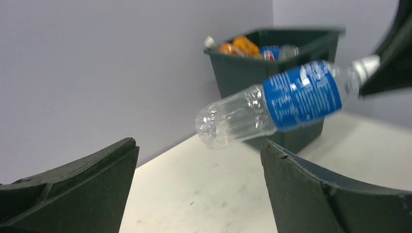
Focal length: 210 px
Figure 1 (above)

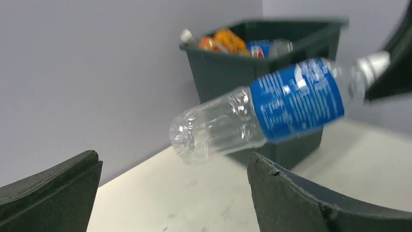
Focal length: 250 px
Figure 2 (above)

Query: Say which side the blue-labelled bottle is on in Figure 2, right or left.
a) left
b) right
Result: b
